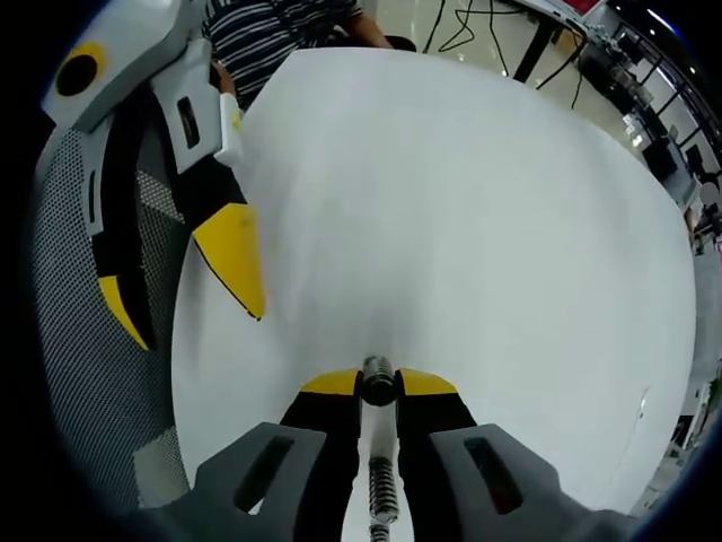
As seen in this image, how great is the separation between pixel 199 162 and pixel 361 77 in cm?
22.9

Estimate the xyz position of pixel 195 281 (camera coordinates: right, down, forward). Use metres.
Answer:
(-0.137, 0.010, 0.153)

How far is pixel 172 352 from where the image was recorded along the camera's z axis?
13.9 centimetres

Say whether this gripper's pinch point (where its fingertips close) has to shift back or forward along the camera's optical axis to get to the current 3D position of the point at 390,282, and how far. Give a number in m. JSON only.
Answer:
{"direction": "forward", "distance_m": 0.028}

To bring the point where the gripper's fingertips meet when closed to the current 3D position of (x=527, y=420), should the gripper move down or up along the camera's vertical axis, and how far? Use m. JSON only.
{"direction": "down", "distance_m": 0.057}

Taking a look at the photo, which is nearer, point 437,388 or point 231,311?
point 437,388

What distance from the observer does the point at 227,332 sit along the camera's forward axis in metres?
0.144

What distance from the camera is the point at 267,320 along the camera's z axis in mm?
147

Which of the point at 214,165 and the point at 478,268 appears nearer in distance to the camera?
the point at 214,165

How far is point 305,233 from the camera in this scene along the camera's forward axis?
0.528 ft

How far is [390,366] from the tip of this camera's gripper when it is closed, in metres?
0.015

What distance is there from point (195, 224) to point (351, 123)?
0.167 meters

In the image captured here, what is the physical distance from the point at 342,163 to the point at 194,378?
0.208m

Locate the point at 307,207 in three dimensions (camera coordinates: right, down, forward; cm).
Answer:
(-4.5, -4.5, 16.6)

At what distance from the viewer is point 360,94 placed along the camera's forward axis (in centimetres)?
19.7

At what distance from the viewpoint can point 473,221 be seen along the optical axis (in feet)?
0.539

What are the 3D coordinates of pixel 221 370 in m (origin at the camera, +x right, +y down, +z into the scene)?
(-0.107, 0.074, 0.137)

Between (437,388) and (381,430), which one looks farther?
(381,430)

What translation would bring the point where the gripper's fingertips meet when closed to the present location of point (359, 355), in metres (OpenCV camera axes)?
(-0.010, -0.008, 0.016)

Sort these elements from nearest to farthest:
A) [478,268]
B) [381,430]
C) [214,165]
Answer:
[214,165] < [381,430] < [478,268]

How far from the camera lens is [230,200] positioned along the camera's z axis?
78 millimetres

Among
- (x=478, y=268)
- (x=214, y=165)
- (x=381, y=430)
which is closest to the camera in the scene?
(x=214, y=165)

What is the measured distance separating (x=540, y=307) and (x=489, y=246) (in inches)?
2.59

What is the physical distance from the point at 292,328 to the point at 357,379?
0.067 meters

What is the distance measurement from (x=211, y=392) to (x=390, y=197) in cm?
20.0

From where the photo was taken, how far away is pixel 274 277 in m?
0.154

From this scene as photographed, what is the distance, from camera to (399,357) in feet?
0.466
